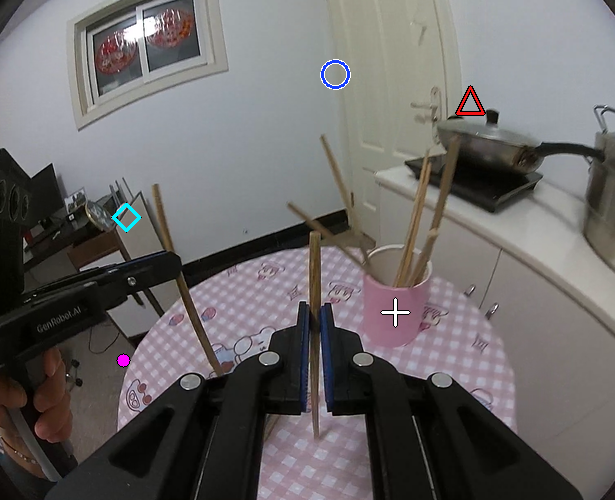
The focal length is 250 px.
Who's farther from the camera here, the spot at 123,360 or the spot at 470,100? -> The spot at 123,360
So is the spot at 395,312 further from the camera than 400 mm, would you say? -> No
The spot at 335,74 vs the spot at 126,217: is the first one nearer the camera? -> No
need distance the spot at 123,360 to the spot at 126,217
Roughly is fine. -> 890 mm
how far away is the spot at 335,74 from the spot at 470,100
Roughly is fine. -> 1013 mm
